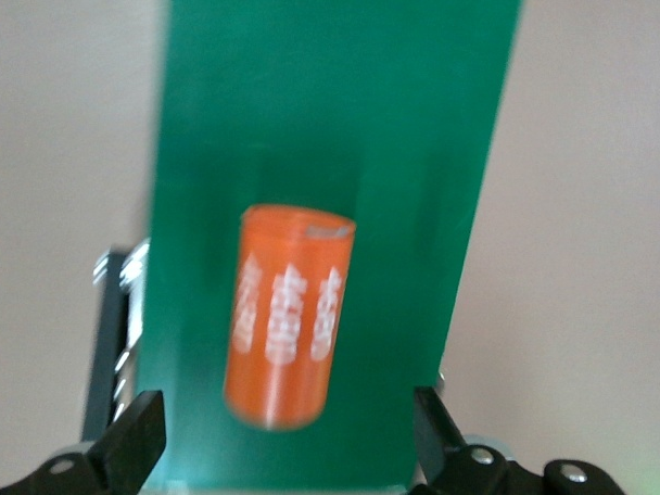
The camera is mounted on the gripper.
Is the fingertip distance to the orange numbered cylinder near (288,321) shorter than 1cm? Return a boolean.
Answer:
False
